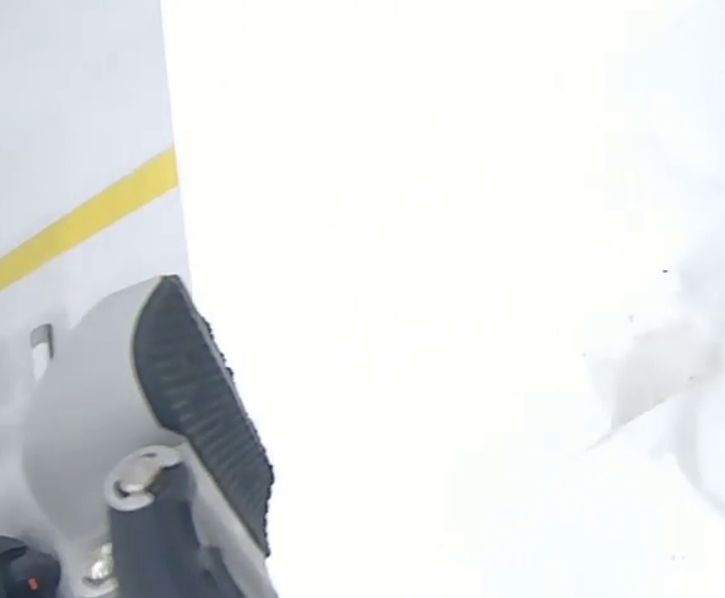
The real-world distance between point <337, 288> and point <219, 29> is approximately 21.3 centimetres.
The real-world distance between point <500, 514> and point <568, 89> is approximately 20.5 centimetres.
The real-world distance between point <415, 371> and point <175, 398> is approximately 22.4 centimetres.
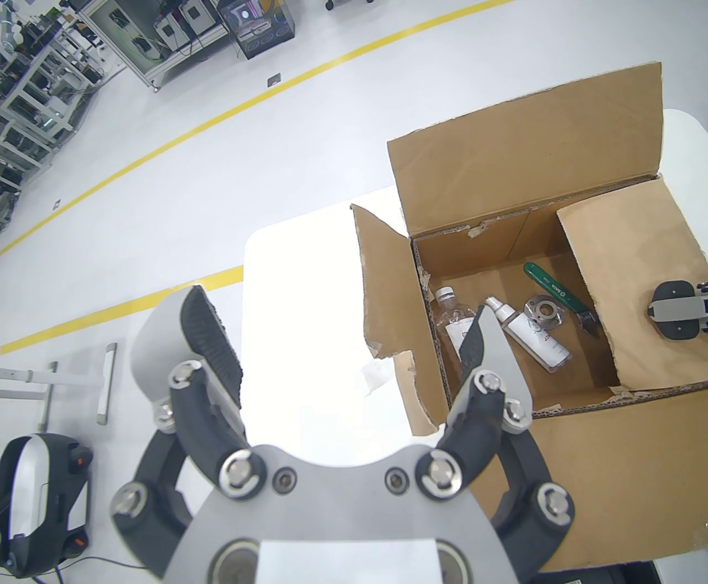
The real-world distance between the metal flange at <543, 309> and the green-handled implement at <545, 282> is approximately 4.4 centimetres.
The real-world distance between point <203, 136> and point <258, 41> is approximately 98.3 centimetres.
The real-world distance between point <443, 289> and point <203, 104> is approximately 279.5 centimetres.
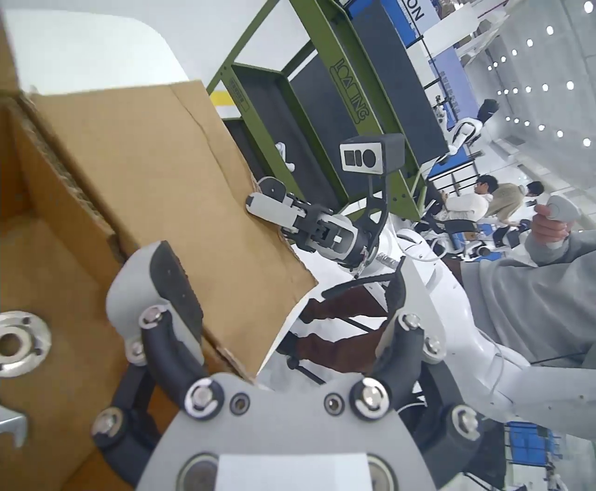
The real-world distance between point <408, 91> and point <58, 264> is approximately 121.1 centimetres.
The real-world distance between point <293, 151> and point <194, 248> is approximately 87.5 centimetres.
The real-world distance between point <186, 219> and point <172, 364> is approximately 12.0 centimetres.
